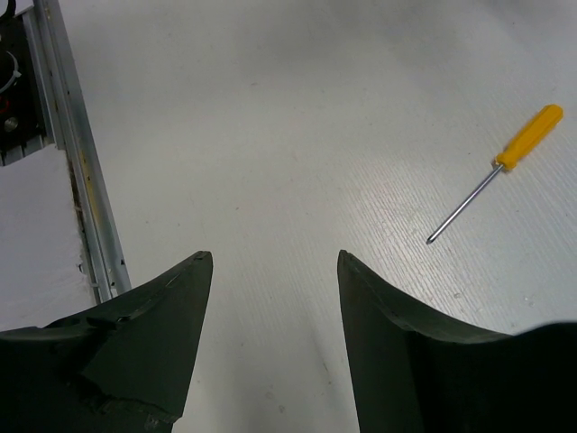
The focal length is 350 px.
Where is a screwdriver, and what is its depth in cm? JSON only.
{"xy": [544, 122], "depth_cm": 30.4}
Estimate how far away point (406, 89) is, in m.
0.35
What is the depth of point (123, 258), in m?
0.37
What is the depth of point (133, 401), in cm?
7.8
